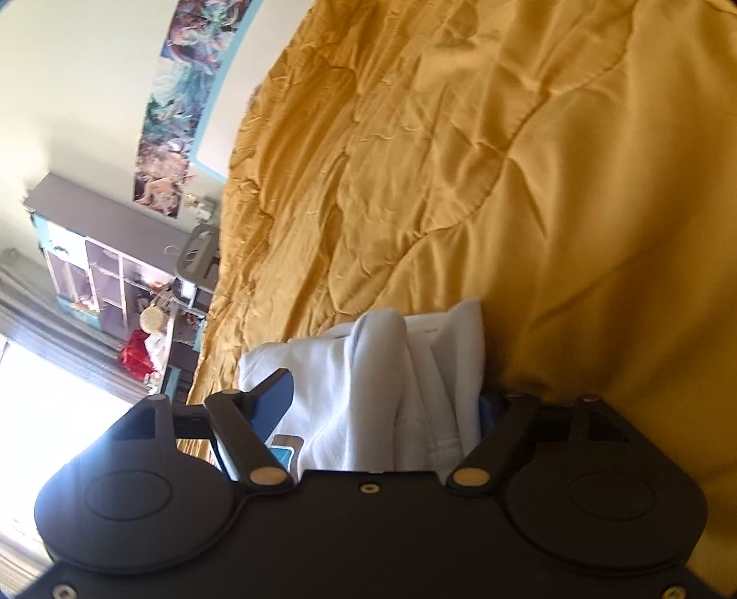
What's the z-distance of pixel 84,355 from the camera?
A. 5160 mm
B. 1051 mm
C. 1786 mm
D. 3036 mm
C. 1786 mm
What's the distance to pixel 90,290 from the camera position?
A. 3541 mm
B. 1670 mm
B. 1670 mm
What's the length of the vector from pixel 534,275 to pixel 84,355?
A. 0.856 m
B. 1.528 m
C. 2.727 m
C. 2.727 m
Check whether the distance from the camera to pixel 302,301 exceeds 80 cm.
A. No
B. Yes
A. No
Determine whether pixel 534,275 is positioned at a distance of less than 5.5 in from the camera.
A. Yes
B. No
A. Yes
